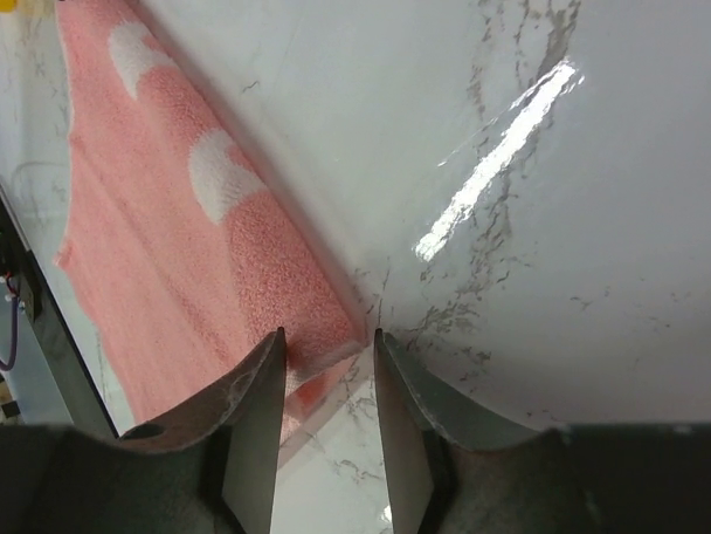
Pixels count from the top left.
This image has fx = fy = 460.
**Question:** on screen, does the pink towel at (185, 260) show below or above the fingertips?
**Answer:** above

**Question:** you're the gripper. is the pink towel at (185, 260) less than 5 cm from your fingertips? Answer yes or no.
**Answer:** no

